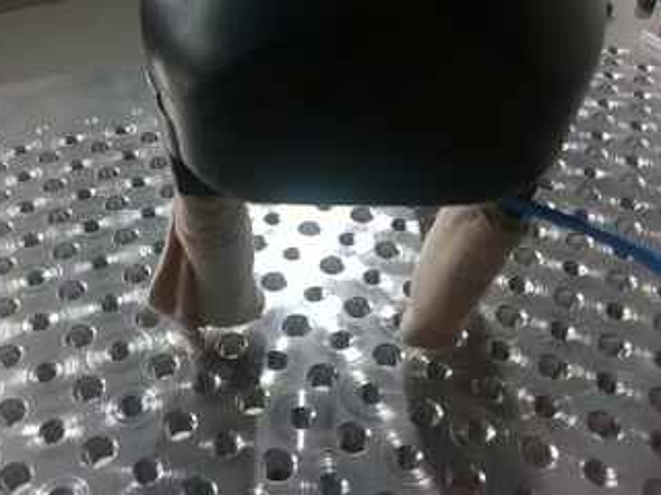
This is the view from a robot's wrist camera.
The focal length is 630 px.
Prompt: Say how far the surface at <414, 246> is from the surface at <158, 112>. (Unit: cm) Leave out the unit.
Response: 13.3

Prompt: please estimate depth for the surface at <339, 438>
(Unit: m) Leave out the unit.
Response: 0.156

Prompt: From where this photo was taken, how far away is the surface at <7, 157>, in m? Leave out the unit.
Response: 0.244

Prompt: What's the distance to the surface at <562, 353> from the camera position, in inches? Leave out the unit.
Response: 7.0

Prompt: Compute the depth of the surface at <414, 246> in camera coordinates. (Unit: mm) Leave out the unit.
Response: 210

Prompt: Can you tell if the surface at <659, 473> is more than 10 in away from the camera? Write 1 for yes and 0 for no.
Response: 0

